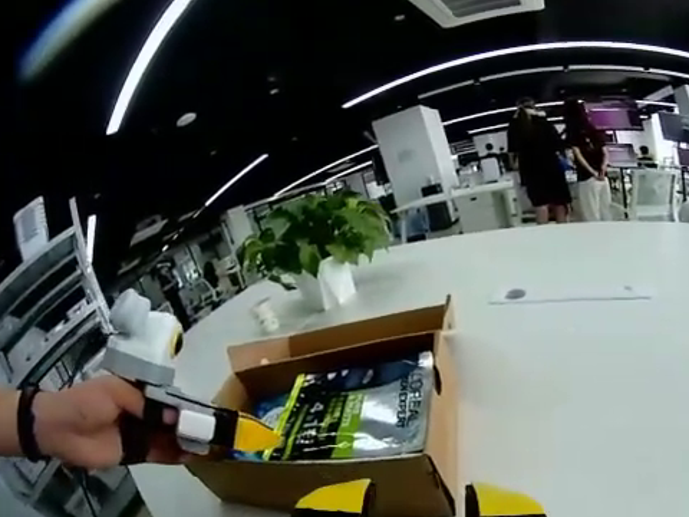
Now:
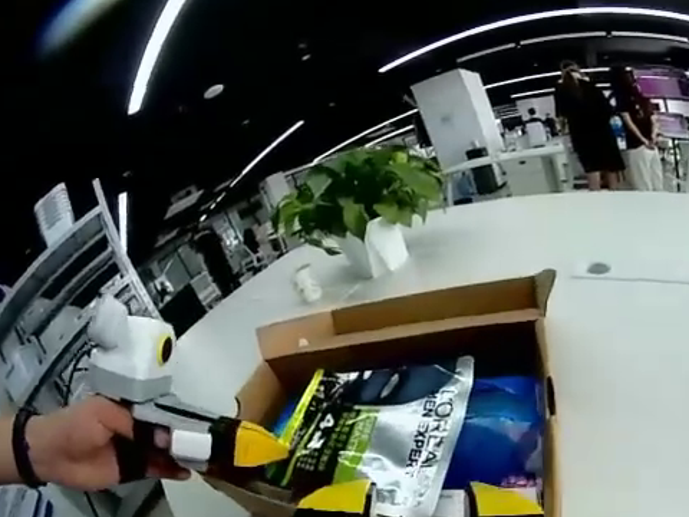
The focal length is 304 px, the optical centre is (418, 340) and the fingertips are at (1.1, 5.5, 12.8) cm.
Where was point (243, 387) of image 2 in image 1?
[216, 394]
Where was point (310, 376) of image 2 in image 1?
[294, 377]
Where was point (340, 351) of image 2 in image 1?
[296, 362]
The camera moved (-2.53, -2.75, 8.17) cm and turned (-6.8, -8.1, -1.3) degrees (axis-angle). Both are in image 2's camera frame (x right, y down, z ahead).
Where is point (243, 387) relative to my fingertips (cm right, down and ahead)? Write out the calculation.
Match in image 1: (216, 394)
Lens distortion: too large to triangulate
Depth ≈ 28.3 cm
Right of the camera ≈ -18.7 cm
Down from the camera ≈ 4.9 cm
Offset = (right, down, depth) − fingertips = (-18.7, 4.9, 28.3) − (1.1, 5.5, 12.8) = (-19.8, -0.6, 15.5) cm
Is that point where the fingertips would close? no
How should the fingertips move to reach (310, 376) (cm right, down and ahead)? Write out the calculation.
Match in image 1: (294, 377)
Lens distortion: too large to triangulate
Depth ≈ 31.3 cm
Right of the camera ≈ -11.6 cm
Down from the camera ≈ 3.9 cm
Offset = (right, down, depth) − fingertips = (-11.6, 3.9, 31.3) − (1.1, 5.5, 12.8) = (-12.7, -1.6, 18.5) cm
Is that point where the fingertips would close? no
